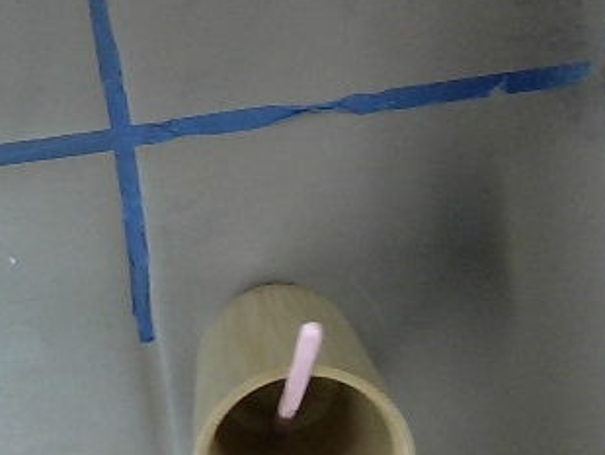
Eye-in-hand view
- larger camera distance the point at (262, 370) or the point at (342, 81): point at (342, 81)
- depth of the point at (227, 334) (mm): 389
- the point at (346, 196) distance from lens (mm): 435
